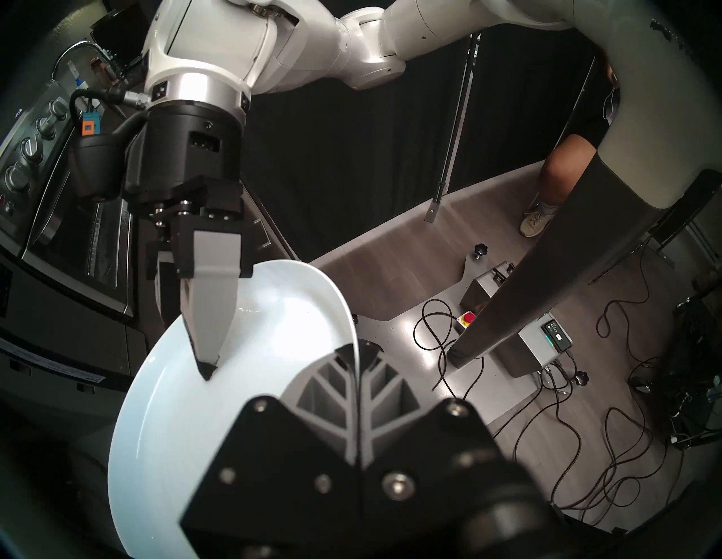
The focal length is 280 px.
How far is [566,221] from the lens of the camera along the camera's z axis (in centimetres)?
31.9

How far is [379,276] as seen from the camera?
1.388m

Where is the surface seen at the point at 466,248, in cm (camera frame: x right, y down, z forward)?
(56.5, -15.4, 141.4)

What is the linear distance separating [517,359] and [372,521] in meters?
1.083

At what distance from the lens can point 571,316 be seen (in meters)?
1.212

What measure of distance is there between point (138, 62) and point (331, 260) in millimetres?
1632

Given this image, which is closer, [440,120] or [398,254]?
[440,120]

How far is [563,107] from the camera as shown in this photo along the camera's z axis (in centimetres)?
124.1

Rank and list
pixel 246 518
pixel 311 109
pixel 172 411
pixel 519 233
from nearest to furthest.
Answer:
pixel 246 518, pixel 172 411, pixel 311 109, pixel 519 233

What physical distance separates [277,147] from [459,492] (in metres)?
0.924

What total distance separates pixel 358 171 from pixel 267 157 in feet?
1.239

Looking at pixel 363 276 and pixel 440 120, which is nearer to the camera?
pixel 440 120

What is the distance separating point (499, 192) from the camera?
61.51 inches

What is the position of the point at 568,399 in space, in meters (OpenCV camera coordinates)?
(0.888, 0.520, 1.027)

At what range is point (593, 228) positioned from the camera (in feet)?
0.928

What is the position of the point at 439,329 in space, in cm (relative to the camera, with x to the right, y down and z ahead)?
(33.8, 21.6, 113.6)

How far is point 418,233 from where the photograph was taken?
1.486 m

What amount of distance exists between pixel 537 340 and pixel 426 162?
0.870 meters

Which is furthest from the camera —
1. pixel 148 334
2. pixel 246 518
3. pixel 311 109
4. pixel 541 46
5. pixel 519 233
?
pixel 519 233

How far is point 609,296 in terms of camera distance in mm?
1233

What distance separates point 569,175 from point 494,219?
0.527 metres

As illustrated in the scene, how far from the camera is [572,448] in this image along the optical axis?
93.5 cm

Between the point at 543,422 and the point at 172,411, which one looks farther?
the point at 543,422
